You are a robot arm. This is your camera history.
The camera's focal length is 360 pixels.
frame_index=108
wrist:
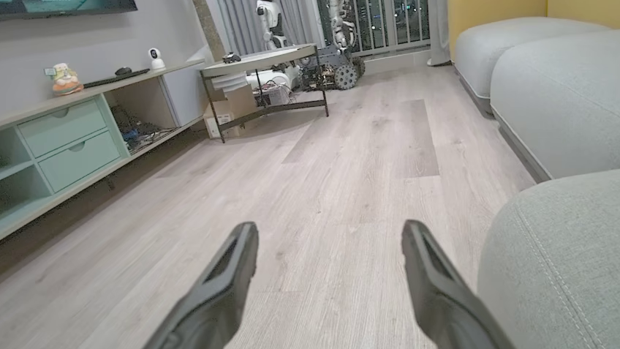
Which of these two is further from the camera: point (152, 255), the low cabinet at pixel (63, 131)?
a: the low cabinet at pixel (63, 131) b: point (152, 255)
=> a
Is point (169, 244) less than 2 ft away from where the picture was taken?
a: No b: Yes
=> a
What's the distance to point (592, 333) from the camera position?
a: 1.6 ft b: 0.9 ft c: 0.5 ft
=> b
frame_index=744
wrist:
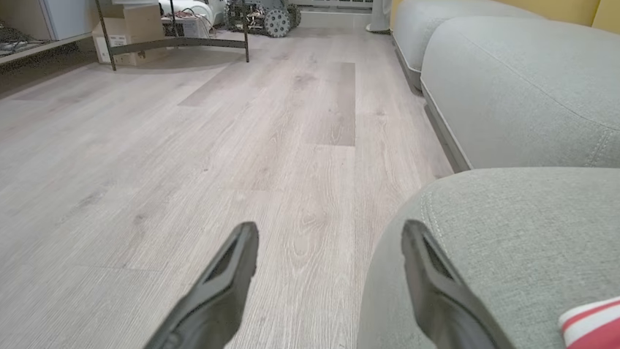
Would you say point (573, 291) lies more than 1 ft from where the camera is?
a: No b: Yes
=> a
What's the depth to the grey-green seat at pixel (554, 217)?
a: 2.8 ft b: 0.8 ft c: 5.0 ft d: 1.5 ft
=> b
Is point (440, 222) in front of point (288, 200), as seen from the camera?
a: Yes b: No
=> a
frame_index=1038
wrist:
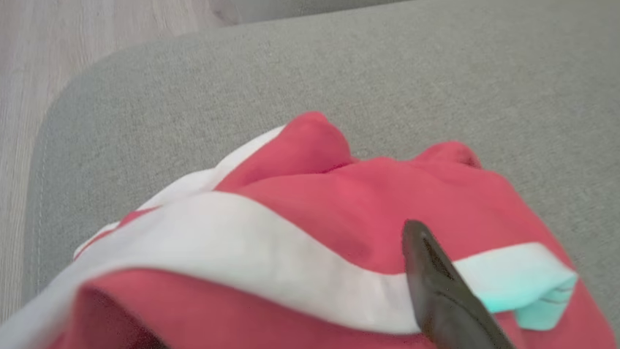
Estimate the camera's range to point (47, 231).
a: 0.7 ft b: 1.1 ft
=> a
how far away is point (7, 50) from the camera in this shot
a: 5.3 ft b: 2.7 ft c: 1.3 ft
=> b
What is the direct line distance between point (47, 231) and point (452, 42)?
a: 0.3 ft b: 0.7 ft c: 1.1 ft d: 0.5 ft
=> c
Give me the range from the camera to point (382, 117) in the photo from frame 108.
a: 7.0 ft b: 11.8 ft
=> a
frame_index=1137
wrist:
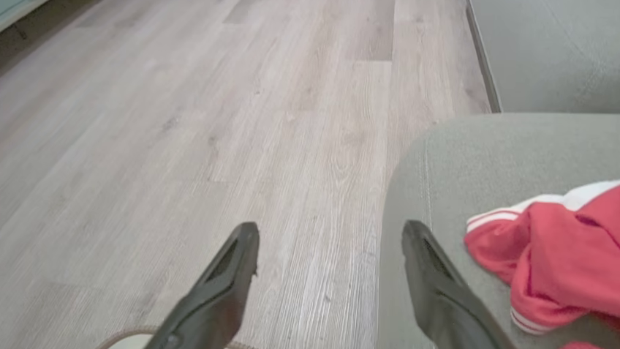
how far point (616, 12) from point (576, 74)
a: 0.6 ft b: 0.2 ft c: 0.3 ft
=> a
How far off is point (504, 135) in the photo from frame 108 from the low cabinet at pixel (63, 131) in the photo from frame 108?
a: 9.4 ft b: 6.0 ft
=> b
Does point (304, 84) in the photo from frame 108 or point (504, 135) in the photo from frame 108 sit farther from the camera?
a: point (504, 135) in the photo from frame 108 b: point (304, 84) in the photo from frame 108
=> b
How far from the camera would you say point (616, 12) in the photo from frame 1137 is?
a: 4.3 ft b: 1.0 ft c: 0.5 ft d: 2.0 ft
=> d
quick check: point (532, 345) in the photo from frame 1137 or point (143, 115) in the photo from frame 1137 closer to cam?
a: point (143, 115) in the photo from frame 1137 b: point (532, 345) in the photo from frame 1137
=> b
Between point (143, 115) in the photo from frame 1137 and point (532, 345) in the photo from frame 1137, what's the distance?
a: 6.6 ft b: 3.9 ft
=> b
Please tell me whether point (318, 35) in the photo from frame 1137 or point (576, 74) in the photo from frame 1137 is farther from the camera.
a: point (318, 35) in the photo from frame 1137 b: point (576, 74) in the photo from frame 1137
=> a
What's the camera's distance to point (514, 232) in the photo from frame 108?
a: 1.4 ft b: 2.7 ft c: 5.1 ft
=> a
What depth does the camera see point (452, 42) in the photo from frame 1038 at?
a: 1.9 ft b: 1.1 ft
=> b
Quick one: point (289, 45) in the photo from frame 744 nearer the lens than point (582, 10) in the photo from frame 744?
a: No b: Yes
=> a
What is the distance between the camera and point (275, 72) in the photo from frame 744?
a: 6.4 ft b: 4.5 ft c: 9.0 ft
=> a
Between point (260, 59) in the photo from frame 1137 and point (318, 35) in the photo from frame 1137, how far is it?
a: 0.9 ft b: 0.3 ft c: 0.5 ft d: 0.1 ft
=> a
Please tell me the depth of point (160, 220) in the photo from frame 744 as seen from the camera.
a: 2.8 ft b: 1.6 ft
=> a
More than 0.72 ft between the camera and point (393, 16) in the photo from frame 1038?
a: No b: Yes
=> b
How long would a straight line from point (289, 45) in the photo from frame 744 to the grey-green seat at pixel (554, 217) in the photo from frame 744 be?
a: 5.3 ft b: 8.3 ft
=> b
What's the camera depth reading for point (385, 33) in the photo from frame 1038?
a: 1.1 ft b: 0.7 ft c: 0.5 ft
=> a
